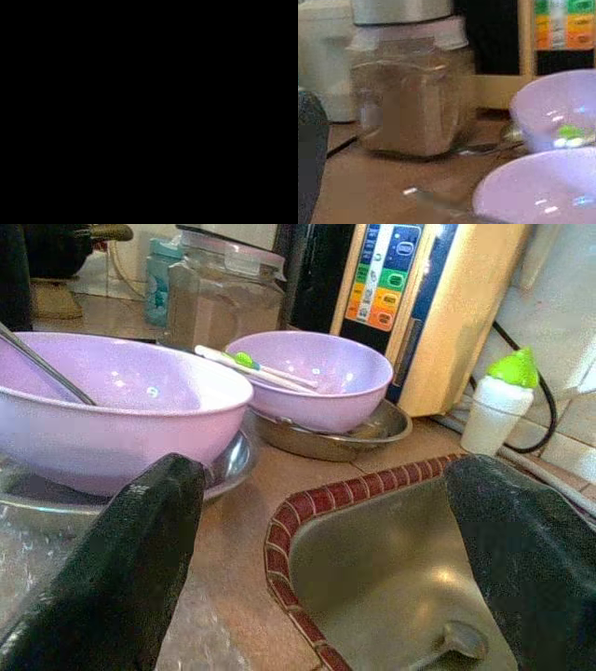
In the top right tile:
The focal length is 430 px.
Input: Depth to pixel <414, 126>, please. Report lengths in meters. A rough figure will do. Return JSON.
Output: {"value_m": 0.44}
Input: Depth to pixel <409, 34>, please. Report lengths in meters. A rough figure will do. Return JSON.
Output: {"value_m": 0.42}
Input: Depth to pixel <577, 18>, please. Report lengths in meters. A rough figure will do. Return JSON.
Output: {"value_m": 0.48}
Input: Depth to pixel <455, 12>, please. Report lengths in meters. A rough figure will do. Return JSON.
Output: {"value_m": 0.53}
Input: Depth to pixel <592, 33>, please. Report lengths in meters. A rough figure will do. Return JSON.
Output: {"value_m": 0.48}
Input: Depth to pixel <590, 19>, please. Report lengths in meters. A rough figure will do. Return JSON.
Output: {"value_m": 0.47}
